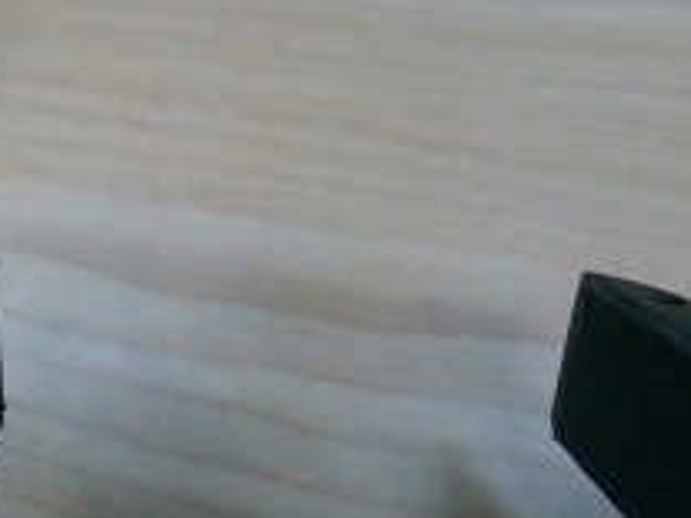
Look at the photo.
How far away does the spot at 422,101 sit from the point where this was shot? Approx. 16.3 cm
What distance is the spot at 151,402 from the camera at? Approx. 11.8 cm
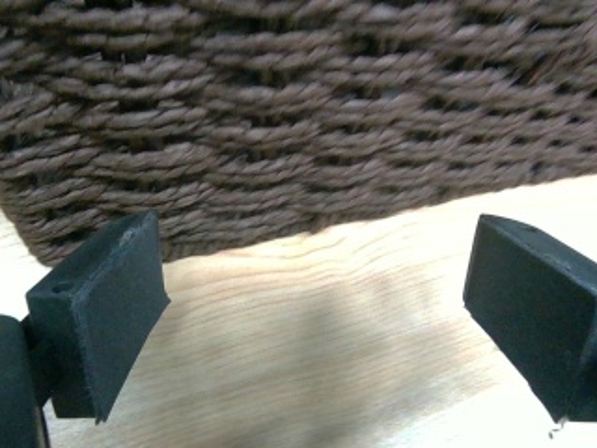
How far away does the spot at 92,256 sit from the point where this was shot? Approx. 7.4 cm
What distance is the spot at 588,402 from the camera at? Approx. 7.3 cm
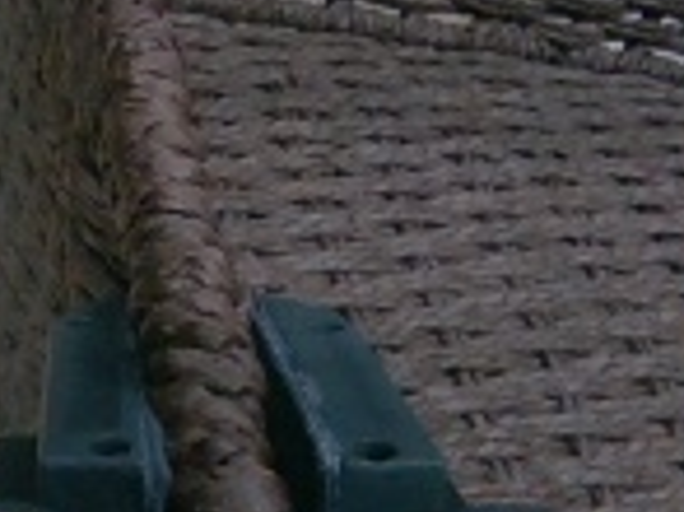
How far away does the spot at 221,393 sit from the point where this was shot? Approx. 8.9 cm
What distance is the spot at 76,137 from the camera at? Approx. 15.5 cm
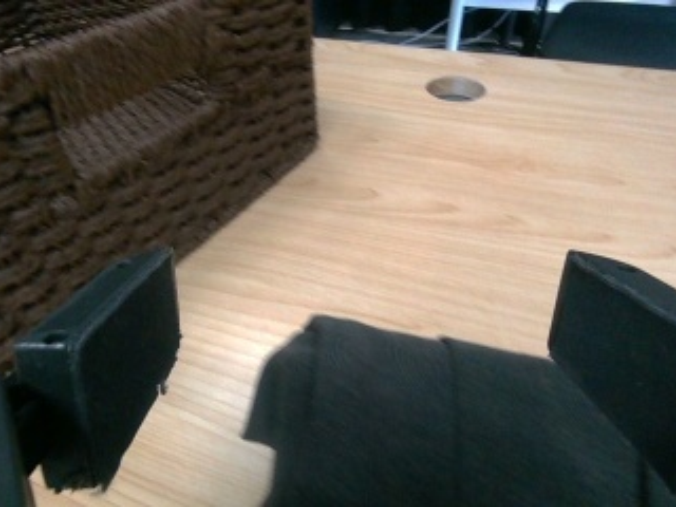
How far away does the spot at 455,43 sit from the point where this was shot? Approx. 173.9 cm
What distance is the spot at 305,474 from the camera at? Approx. 12.1 cm
